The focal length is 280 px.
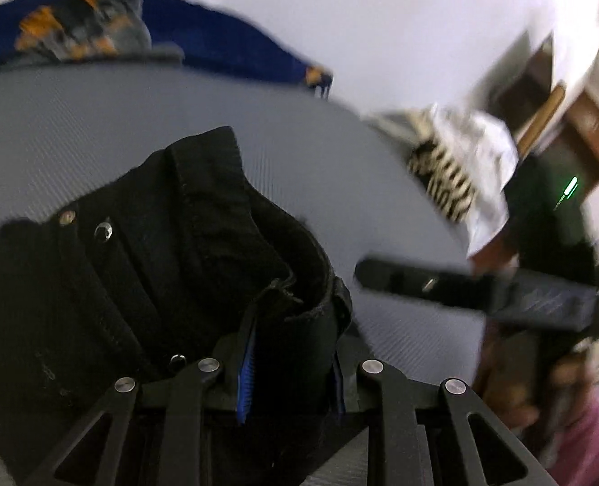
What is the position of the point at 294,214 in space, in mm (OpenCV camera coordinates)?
(-5, -31, 302)

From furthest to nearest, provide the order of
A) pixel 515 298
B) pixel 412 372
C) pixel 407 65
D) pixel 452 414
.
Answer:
pixel 407 65
pixel 412 372
pixel 515 298
pixel 452 414

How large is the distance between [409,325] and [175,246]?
276 mm

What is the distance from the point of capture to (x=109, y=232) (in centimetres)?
11.7

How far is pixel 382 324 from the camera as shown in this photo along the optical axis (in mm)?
279

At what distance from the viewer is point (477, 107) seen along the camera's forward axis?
109.4 centimetres

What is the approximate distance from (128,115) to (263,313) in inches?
11.59

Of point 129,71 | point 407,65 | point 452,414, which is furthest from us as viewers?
point 407,65

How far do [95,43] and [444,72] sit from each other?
3.460 feet

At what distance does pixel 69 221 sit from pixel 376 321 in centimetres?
28.0

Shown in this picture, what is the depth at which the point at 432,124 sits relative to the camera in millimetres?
915

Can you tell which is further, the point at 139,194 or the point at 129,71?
the point at 129,71

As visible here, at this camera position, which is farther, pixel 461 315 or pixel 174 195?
pixel 461 315

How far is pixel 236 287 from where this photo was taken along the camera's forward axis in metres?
0.120

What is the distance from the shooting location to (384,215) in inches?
16.30

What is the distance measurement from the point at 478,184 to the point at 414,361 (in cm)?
92.8

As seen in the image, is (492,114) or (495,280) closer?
(495,280)

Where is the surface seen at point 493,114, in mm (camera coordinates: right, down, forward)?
(1024, -663, 1085)

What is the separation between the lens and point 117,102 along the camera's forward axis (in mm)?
251

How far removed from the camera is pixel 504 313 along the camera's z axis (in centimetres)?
8.8

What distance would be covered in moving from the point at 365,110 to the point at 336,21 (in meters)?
0.359

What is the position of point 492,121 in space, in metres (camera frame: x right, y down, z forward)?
(0.962, -0.595, 1.038)

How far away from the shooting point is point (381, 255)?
0.349m
